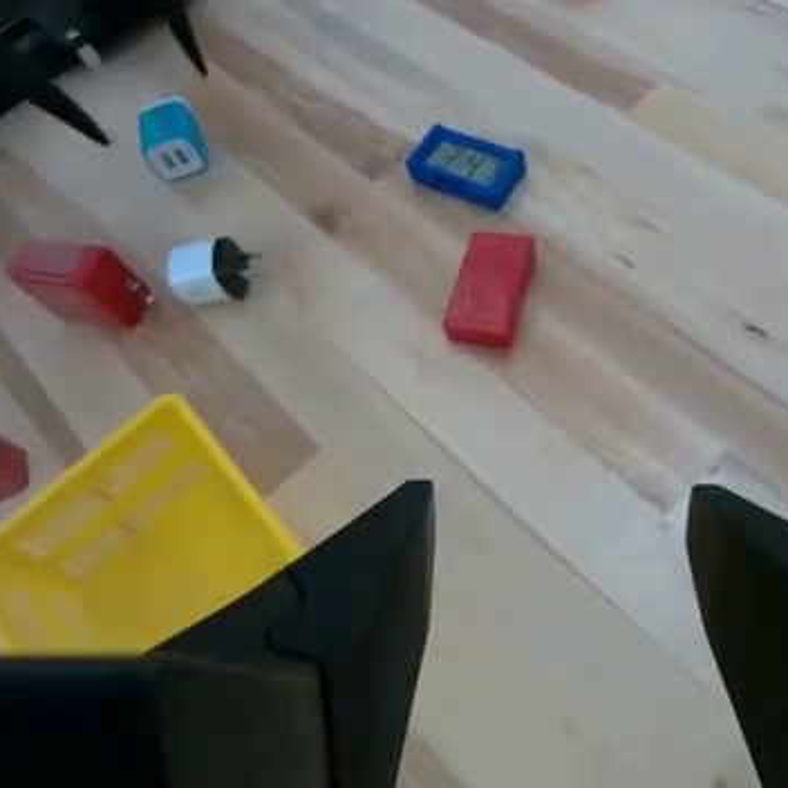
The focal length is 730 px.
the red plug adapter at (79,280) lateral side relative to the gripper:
left
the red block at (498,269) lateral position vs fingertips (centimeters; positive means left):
+0.9
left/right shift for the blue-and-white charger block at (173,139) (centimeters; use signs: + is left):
+21.2
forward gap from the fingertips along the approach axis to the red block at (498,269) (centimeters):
28.3
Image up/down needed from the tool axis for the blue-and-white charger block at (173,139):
up
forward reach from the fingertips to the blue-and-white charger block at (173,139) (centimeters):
38.2
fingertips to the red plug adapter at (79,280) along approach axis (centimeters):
28.9
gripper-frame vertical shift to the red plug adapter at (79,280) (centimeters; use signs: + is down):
+2.6
